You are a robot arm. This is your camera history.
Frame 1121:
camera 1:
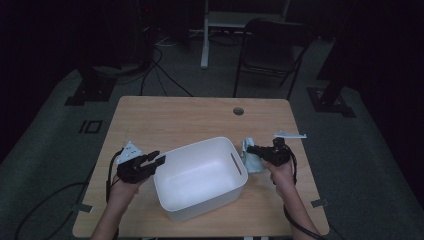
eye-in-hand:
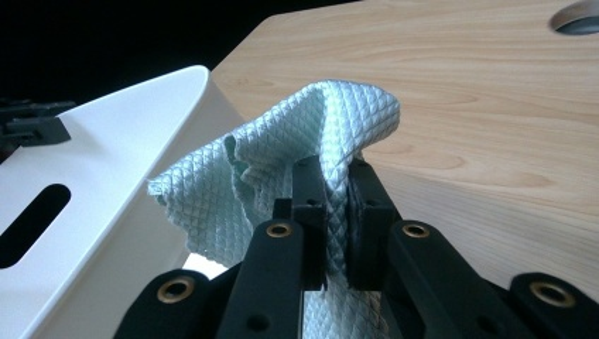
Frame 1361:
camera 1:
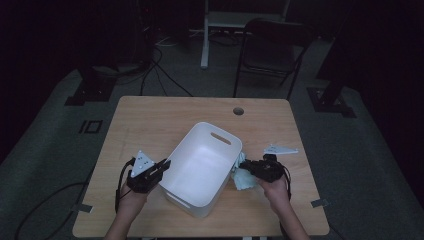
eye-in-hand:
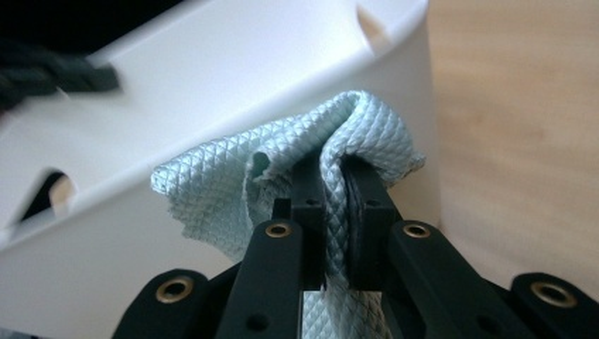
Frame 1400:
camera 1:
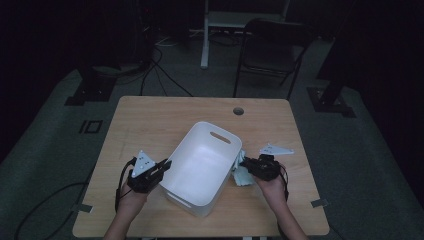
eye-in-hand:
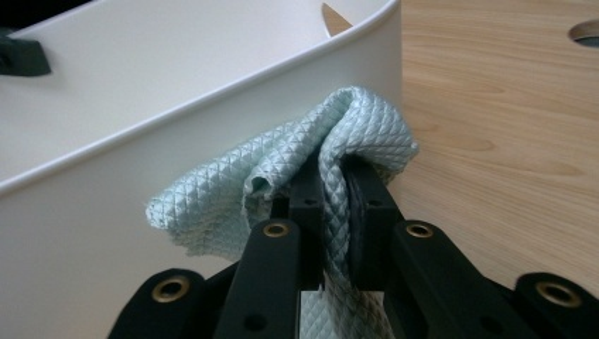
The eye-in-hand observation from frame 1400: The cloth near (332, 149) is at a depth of 8.9 cm.
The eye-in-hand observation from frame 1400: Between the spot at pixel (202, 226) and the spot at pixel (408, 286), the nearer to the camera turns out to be the spot at pixel (408, 286).
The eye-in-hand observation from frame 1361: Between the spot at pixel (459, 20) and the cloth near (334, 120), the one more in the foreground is the cloth near (334, 120).
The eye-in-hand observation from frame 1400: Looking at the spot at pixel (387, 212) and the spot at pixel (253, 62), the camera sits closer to the spot at pixel (387, 212).
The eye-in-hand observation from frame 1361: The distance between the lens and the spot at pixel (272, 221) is 7.5 cm.
